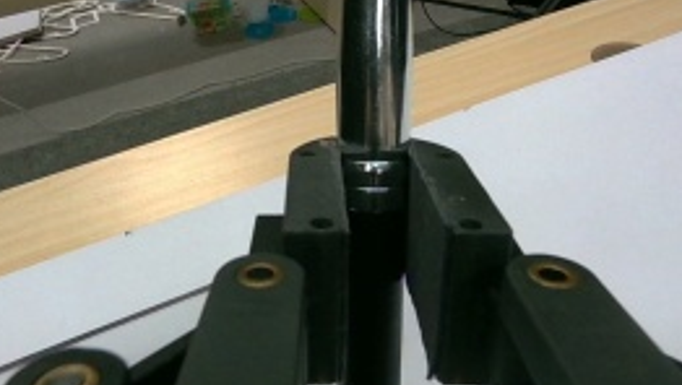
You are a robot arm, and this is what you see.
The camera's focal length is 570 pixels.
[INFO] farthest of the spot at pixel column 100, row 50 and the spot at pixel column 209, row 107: The spot at pixel column 100, row 50.
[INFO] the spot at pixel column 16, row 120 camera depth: 1.56 metres.
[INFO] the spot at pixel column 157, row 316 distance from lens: 0.24 metres.
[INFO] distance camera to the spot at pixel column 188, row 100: 1.58 metres.
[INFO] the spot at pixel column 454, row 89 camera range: 0.38 metres.
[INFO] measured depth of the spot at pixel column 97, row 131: 1.49 metres.
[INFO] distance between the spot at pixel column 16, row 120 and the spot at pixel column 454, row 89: 1.55 metres.
